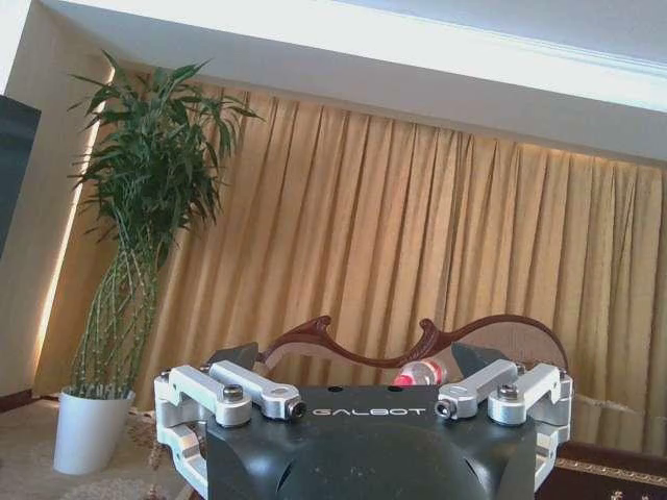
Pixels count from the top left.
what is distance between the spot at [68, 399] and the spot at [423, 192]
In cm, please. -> ~236.6 cm
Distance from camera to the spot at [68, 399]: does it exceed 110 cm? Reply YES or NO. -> YES
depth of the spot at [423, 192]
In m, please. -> ~2.873 m
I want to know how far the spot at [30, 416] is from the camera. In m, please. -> ~2.387 m
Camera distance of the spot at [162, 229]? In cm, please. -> ~209.7 cm
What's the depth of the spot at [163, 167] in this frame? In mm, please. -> ~2055 mm
